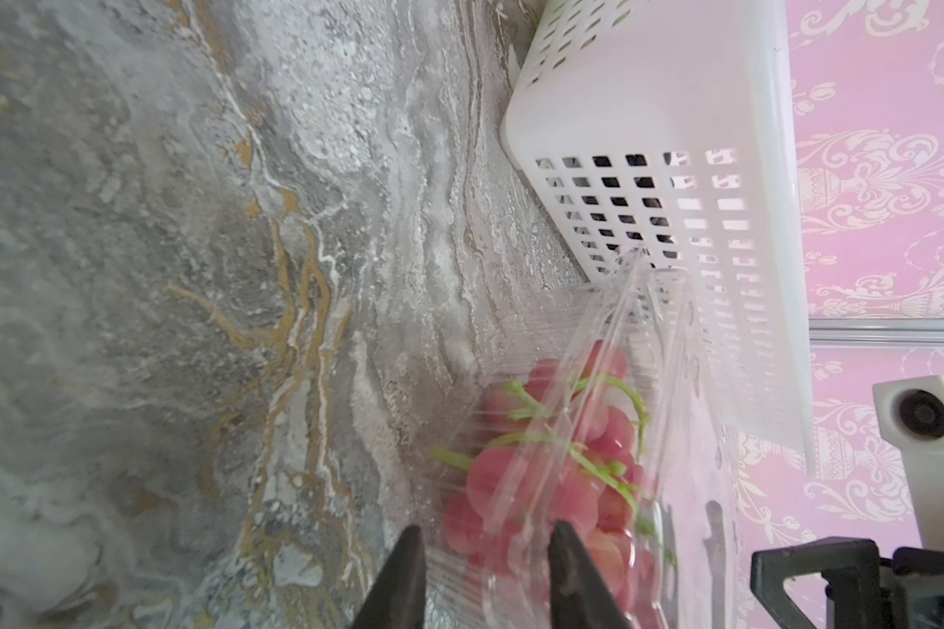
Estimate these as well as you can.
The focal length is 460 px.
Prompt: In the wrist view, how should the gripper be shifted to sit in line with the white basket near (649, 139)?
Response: 54 millimeters right / 60 millimeters up

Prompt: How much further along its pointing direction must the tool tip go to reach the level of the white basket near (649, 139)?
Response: 95 millimeters

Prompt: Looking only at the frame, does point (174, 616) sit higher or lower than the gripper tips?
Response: lower

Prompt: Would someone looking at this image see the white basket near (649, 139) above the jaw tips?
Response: yes

